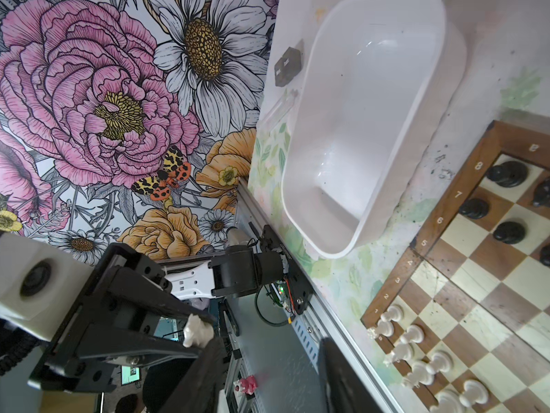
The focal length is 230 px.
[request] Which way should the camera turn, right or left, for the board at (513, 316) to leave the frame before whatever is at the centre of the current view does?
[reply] Left
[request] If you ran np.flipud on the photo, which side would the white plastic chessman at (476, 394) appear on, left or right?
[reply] Right
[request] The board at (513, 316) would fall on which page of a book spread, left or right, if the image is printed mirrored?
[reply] Left
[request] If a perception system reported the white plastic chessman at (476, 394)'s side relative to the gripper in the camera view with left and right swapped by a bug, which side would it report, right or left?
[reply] Left
